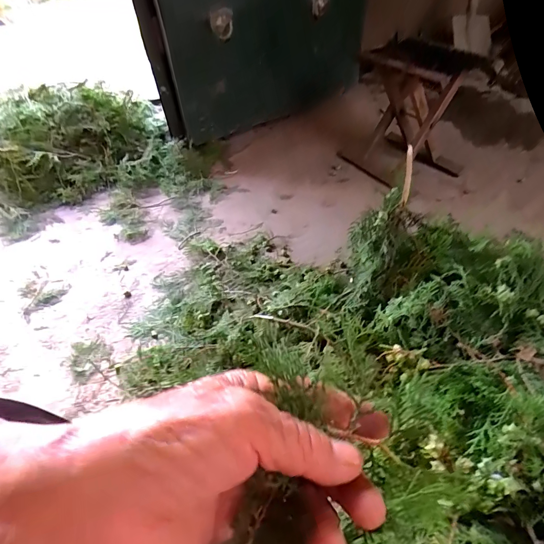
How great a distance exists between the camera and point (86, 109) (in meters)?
1.227

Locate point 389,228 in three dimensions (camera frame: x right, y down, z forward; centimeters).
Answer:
(17.6, -6.5, 56.3)

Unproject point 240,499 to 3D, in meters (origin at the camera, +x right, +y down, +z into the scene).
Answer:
(-0.014, 0.102, 0.168)

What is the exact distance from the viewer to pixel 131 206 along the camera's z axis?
45.32 inches

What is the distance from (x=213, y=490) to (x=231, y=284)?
2.422 ft

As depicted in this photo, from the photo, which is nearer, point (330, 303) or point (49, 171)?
point (330, 303)

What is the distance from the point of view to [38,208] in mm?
1180

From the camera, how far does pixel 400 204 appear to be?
0.543 m

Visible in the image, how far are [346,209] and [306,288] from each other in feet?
1.364

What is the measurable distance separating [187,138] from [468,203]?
0.892m

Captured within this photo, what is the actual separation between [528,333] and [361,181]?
0.744 metres

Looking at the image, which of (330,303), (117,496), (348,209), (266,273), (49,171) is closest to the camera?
(117,496)

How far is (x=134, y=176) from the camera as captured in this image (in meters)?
1.221

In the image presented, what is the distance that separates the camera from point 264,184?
3.891ft

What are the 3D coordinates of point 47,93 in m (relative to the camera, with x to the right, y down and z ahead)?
(-0.797, -0.633, 1.333)

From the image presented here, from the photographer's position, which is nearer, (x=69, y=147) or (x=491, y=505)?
(x=491, y=505)

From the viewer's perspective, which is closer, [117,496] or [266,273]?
[117,496]

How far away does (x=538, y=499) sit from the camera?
33.3cm

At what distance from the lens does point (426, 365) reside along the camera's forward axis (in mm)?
476

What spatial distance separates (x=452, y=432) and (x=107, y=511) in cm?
38.0

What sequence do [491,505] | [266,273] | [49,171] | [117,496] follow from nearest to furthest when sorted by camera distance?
[117,496]
[491,505]
[266,273]
[49,171]

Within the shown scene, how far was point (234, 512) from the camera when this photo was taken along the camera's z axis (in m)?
0.167

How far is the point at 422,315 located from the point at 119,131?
120.8 cm
